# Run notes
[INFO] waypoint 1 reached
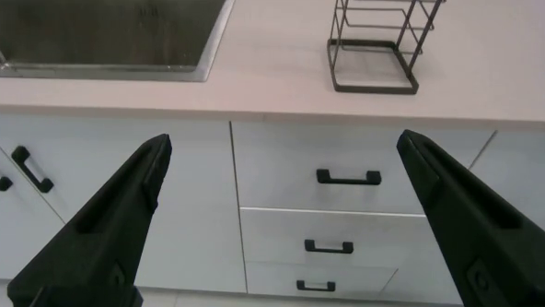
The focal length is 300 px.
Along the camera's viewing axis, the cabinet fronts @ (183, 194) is 50.6 cm out.
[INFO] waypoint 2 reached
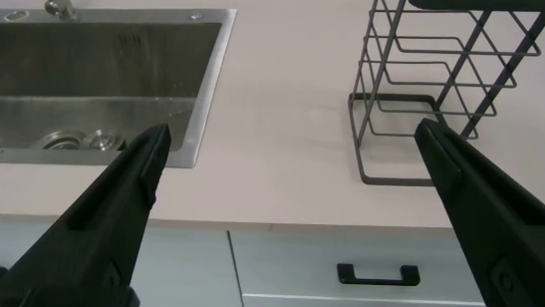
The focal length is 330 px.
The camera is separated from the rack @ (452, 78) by 38.2 cm.
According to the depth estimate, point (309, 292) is 44.8 cm from the camera.
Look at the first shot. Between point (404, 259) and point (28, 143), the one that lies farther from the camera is point (404, 259).
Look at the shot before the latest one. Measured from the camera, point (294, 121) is 37.3 cm away.
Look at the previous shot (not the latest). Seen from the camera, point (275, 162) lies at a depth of 45.0 cm.
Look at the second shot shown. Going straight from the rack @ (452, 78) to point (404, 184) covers 15.3 cm.
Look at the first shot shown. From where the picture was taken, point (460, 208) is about 9.1 cm away.
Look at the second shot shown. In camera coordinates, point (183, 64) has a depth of 65.6 cm.
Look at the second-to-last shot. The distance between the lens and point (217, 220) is 56.5 cm.
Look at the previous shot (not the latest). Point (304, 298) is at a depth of 93.3 cm.
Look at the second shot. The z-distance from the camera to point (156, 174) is 11.1 cm.
